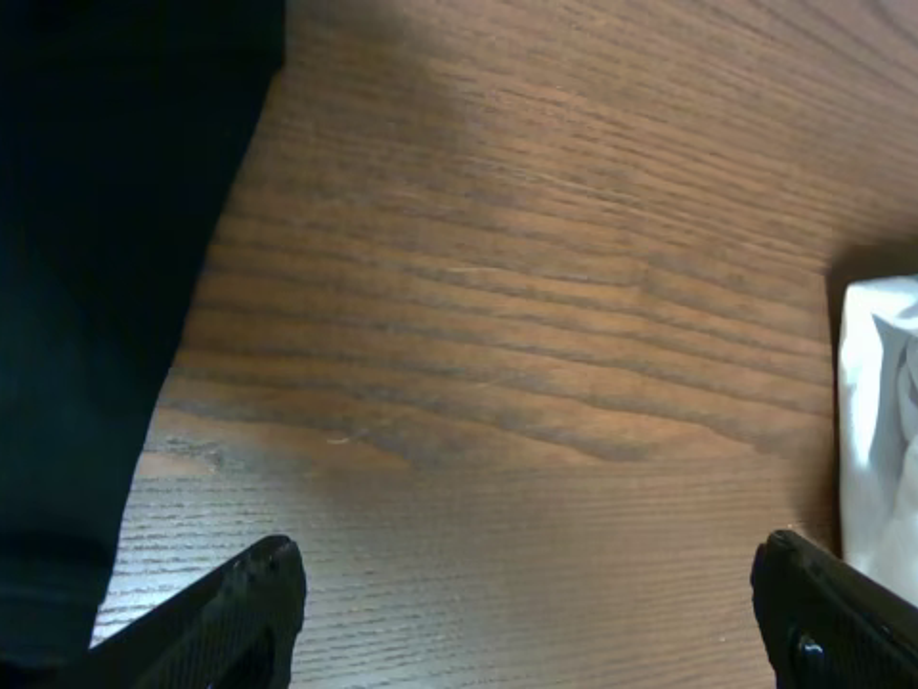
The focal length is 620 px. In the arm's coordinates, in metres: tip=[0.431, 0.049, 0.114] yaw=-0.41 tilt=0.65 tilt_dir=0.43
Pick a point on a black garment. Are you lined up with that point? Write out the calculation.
Black garment: at (90, 98)
Where the gripper would land if lowered straight down: (356, 450)
Error right in the picture ≈ -0.075 m
Error up in the picture ≈ 0.100 m
Picture right, in the arm's axes = (cos(yaw), sin(yaw)) = (cos(-0.41), sin(-0.41)) = (0.917, -0.399)
Picture up, in the arm's axes = (-sin(yaw), cos(yaw)) = (0.399, 0.917)
Move = error right × picture right + error up × picture up = -0.075 × (0.917, -0.399) + 0.100 × (0.399, 0.917) = (-0.029, 0.122) m
New position = tip + move = (0.431, 0.049) + (-0.029, 0.122) = (0.402, 0.171) m
Distance to move = √((-0.029)² + 0.122²) = 0.125 m
Lined up (within 0.02 m)? 0.125 ≥ 0.02, so no
